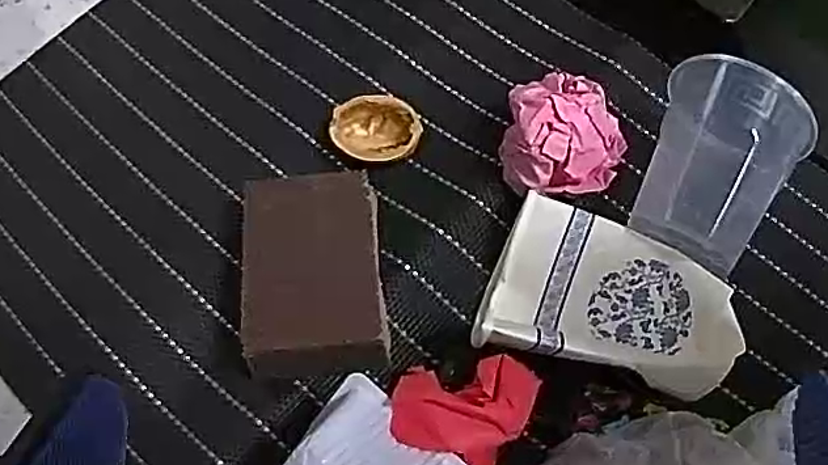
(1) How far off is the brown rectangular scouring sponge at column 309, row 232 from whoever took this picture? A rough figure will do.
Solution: 0.28m
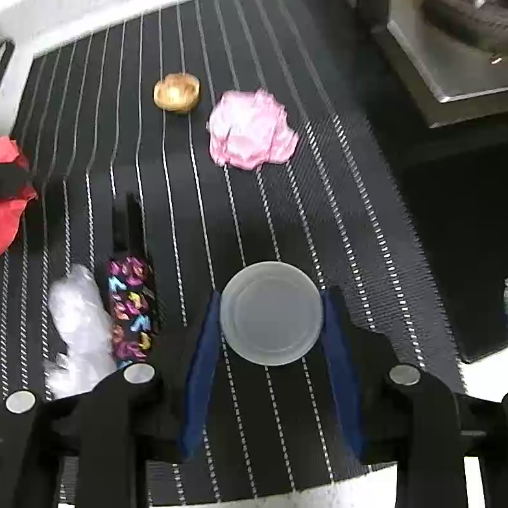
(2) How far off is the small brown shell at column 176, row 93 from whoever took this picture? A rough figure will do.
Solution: 0.29m
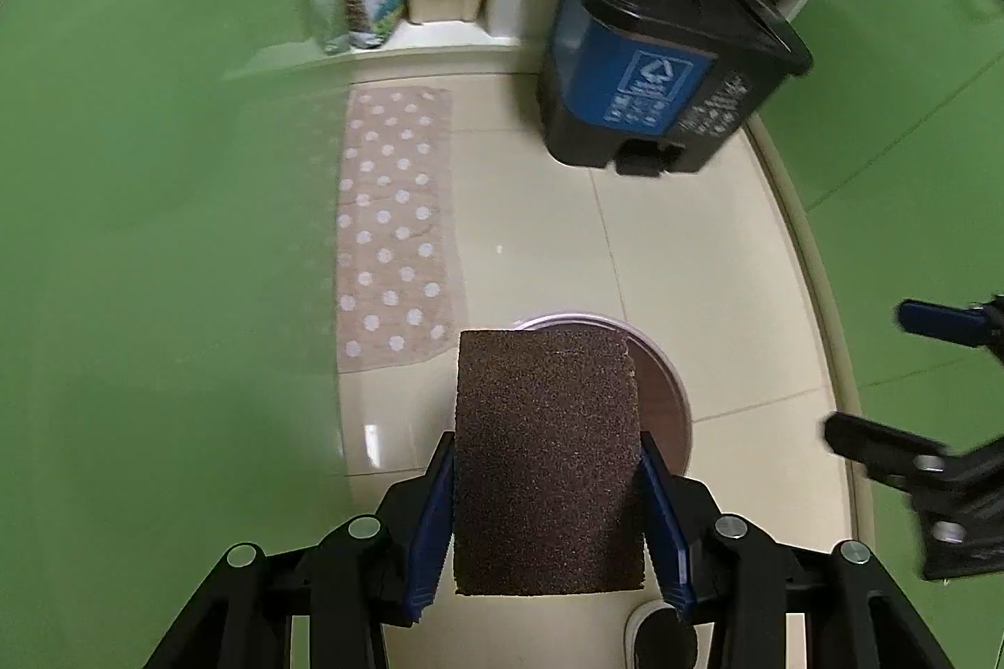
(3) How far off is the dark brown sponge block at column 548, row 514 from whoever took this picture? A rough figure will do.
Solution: 0.10m
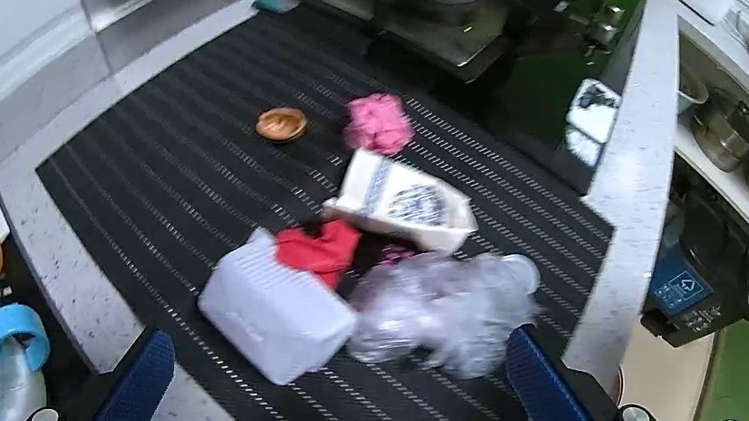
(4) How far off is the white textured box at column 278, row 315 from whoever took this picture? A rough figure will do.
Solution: 0.19m
